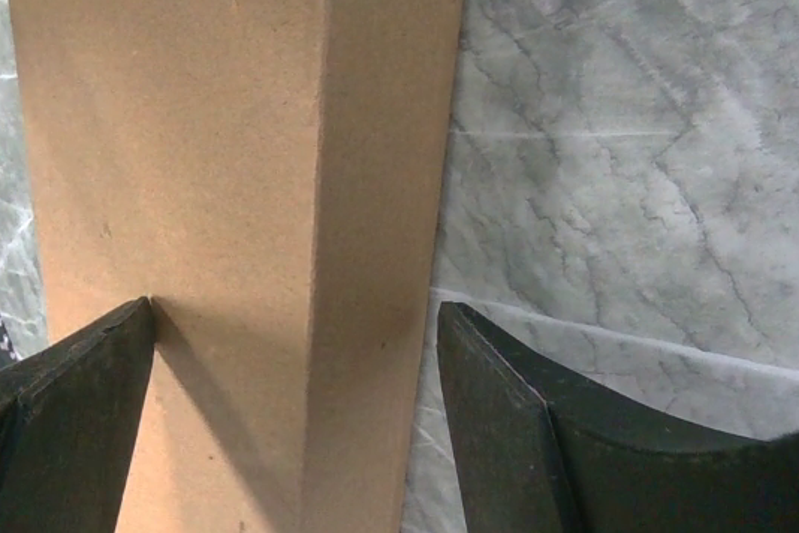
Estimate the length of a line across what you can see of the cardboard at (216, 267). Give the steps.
Real size ≈ 9.9 cm
Opposite edges: (42, 265), (430, 270)
Size in the image = √((430 − 42)² + (270 − 265)²) = 388 px
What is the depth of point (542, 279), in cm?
14.2
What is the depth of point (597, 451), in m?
0.065
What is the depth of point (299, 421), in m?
0.131
